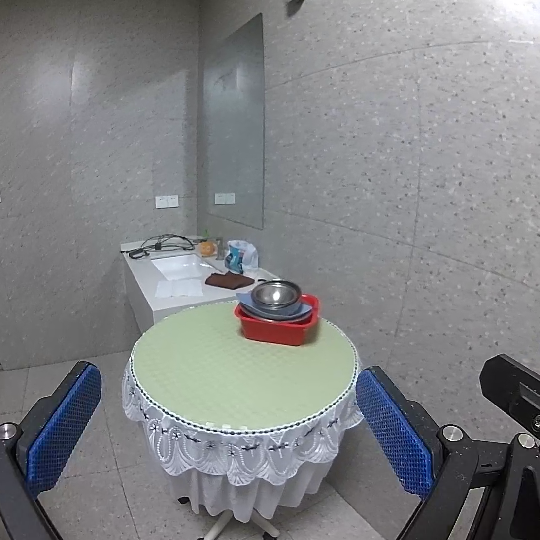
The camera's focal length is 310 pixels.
Give your best guess for how wide the steel bowl at <271, 295> is. Use m. Just the number. 0.147
Which one is less deep in the scene, the brown cloth or the steel bowl at <271, 295>? steel bowl
what's the real distance the steel bowl at <271, 295> to the brown cloth at <232, 282>
Use m. Just the number. 0.565
